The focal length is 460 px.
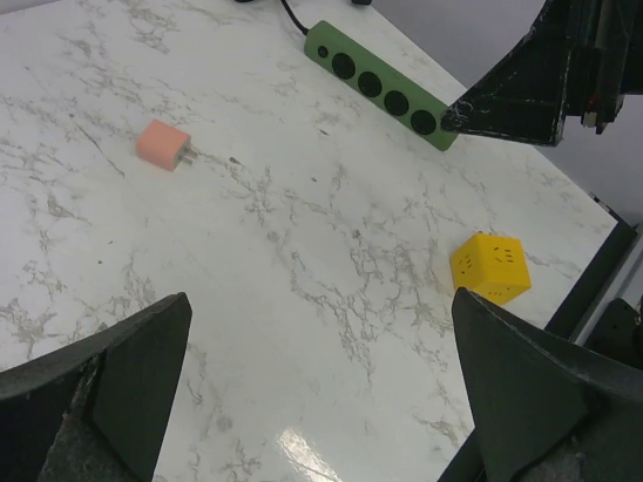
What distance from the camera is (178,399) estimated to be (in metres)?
0.389

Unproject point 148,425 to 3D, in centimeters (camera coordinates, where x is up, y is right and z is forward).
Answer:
(-4.6, -4.3, 11.4)

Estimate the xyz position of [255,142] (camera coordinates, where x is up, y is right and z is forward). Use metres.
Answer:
(0.118, -0.079, 0.552)

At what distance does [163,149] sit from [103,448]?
1.408 ft

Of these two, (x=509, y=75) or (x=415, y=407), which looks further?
(x=415, y=407)

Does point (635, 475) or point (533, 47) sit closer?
point (635, 475)

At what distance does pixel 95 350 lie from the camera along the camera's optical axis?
9.6 centimetres

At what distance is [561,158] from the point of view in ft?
2.470

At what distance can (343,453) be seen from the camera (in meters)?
0.404

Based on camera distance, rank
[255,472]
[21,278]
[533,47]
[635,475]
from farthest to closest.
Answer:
1. [21,278]
2. [255,472]
3. [533,47]
4. [635,475]

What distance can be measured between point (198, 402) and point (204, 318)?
0.077 meters

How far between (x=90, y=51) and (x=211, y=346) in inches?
15.56

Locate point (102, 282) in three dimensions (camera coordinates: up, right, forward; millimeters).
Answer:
(-38, -201, 421)

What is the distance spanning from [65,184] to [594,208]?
0.689 m

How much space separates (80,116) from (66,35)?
0.434 feet

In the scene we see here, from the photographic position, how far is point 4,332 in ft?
1.242

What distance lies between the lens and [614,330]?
0.543 m

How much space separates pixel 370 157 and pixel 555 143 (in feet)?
1.106

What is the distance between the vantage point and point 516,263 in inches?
19.31

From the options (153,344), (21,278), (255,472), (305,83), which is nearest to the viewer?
(153,344)

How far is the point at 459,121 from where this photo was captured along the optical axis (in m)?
0.303

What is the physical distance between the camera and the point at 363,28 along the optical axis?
73.0 centimetres
